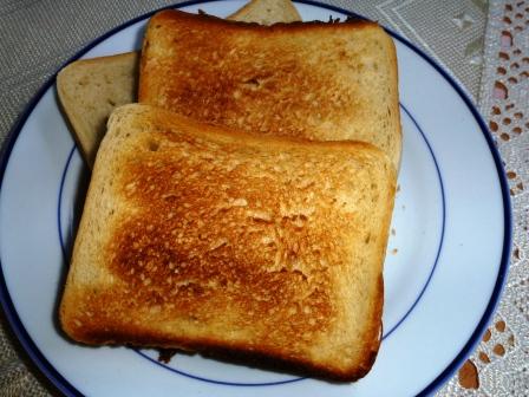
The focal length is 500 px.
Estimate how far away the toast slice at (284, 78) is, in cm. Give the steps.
Endpoints: (142, 40), (398, 99)
True size ≈ 12.6 cm
Apparent size = √((398 − 142)² + (99 − 40)²) = 263 px
Distance = focal length × true size ÷ apparent size = 500 × 12.6 ÷ 263 = 24.0 cm
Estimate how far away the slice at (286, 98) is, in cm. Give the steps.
Endpoints: (143, 38), (397, 97)
True size ≈ 12.5 cm
Apparent size = √((397 − 143)² + (97 − 38)²) = 261 px
Distance = focal length × true size ÷ apparent size = 500 × 12.5 ÷ 261 = 23.9 cm
